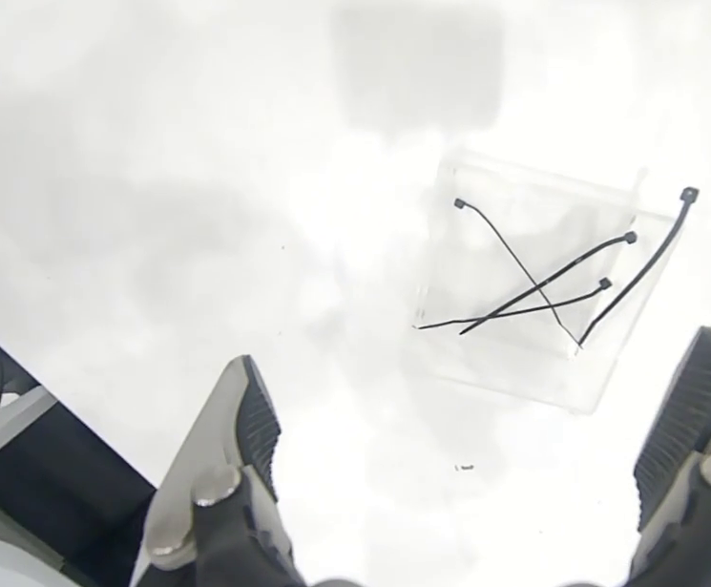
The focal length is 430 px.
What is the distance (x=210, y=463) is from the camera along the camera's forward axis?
97mm

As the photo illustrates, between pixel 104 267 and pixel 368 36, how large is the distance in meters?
0.18

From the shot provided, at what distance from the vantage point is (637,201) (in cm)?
16.9

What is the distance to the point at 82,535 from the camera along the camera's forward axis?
60.2cm

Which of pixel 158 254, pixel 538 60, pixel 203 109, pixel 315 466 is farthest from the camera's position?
pixel 315 466

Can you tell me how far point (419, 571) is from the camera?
300 millimetres

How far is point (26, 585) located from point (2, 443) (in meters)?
0.20

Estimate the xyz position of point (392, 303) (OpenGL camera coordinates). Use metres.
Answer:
(0.022, -0.006, -0.224)

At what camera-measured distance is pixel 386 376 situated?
0.24 meters

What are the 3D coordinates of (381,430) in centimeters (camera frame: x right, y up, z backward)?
(1.8, -8.5, -25.9)

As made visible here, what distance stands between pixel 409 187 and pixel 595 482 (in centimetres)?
20.9

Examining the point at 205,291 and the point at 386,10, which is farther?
the point at 205,291

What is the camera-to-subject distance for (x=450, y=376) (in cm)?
23.0

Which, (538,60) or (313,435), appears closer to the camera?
(538,60)

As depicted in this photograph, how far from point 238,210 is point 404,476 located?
18.4 cm

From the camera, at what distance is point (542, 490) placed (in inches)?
9.54

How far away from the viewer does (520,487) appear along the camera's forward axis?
246mm
